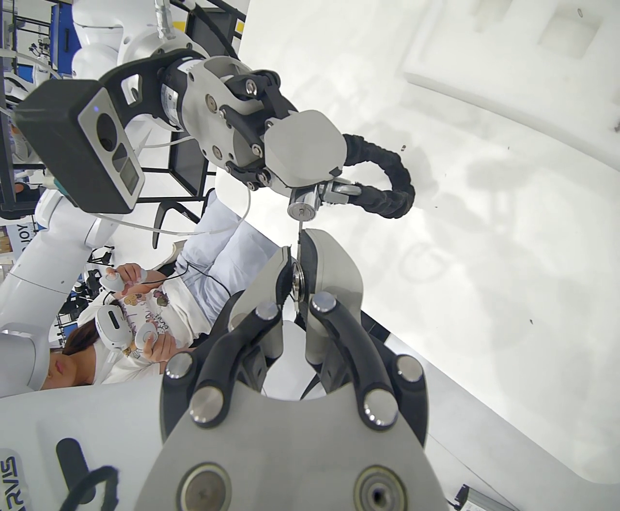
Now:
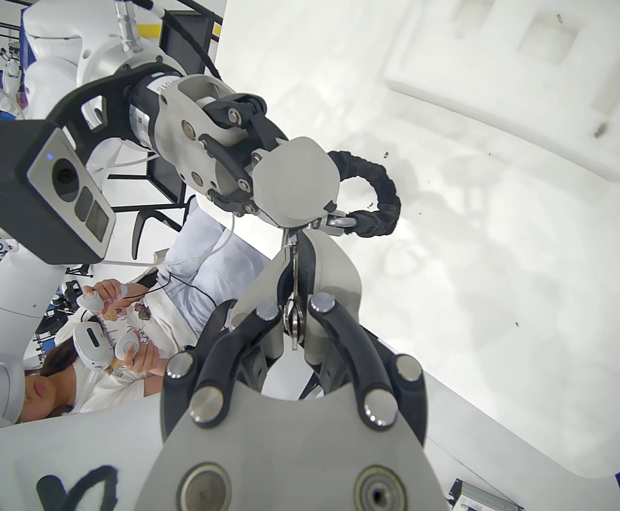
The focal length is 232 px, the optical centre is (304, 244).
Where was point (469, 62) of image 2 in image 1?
[488, 55]
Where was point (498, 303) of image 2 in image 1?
[512, 300]
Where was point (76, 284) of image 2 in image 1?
[98, 273]
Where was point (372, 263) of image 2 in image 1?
[383, 254]
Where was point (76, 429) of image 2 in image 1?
[96, 398]
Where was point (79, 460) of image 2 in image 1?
[97, 426]
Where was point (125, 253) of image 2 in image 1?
[146, 243]
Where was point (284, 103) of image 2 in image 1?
[301, 93]
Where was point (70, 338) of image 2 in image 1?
[92, 319]
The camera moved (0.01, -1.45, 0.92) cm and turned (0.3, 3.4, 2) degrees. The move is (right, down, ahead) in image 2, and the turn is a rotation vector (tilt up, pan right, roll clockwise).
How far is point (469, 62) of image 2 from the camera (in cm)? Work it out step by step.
Match in image 1: (488, 55)
Lens distortion: too large to triangulate
Depth ~ 25.9 cm
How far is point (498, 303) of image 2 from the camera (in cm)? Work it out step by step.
Match in image 1: (512, 300)
Lens distortion: too large to triangulate
Depth ~ 31.5 cm
